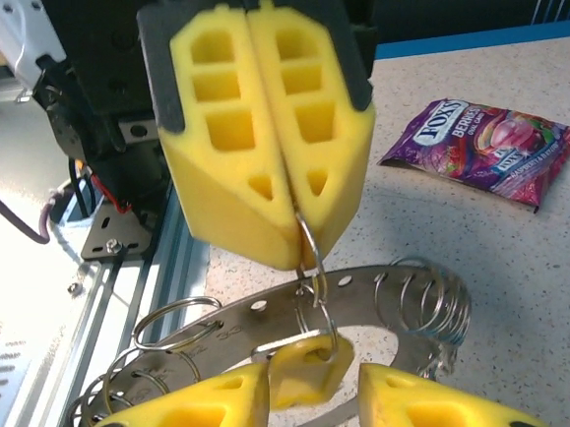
<question>If the purple foil snack packet @ (x=508, y=152) and the yellow-headed key @ (x=302, y=379) were towed in a line straight toward the camera, would the purple foil snack packet @ (x=508, y=152) be in front?</question>
<answer>No</answer>
<question>Which should a helper touch first if told to work through the objects from left to right in this photo, the yellow-headed key @ (x=302, y=379) or the purple foil snack packet @ (x=508, y=152)?</question>
<answer>The yellow-headed key</answer>
<question>Does the purple foil snack packet @ (x=508, y=152) sit sideways between the yellow-headed key @ (x=302, y=379) and the image's left edge?</question>
<answer>No</answer>
<question>If a sonar at the camera pinged, whose echo would come back first, the yellow-headed key @ (x=302, y=379) or the purple foil snack packet @ (x=508, y=152)?</question>
<answer>The yellow-headed key</answer>
